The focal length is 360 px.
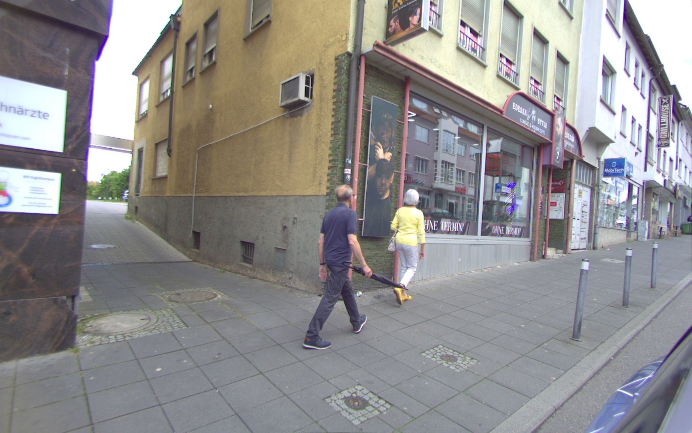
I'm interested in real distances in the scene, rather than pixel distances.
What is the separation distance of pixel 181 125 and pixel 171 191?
211 centimetres

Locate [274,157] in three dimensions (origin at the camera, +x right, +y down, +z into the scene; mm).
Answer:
(-1276, -1002, 6790)

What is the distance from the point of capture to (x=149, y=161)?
1452cm

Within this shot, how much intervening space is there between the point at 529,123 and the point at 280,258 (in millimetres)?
6585

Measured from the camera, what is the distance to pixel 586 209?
43.2 feet

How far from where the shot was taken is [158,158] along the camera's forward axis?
13683 millimetres

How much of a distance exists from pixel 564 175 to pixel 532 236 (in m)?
3.36

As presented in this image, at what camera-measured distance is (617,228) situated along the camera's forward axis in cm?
1558

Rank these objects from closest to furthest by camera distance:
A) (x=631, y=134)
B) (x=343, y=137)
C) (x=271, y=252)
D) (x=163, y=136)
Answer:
1. (x=343, y=137)
2. (x=271, y=252)
3. (x=163, y=136)
4. (x=631, y=134)

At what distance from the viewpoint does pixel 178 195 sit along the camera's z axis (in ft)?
36.8

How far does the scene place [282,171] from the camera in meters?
6.54

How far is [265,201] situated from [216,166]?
2.82 metres

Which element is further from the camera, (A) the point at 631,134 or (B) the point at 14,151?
(A) the point at 631,134

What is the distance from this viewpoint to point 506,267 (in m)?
8.27

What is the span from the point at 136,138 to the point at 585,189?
18977 mm

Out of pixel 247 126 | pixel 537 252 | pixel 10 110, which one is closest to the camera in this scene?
pixel 10 110

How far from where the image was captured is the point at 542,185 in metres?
9.90

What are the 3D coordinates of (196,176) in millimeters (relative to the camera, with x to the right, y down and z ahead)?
(-4077, -952, 10055)

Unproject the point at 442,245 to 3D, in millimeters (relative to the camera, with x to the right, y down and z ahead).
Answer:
(1977, 630, 7038)

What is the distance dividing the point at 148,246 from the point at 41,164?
846 cm

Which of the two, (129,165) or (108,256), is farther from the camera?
(129,165)

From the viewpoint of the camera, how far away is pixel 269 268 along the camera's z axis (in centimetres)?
664

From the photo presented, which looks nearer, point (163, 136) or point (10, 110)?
point (10, 110)
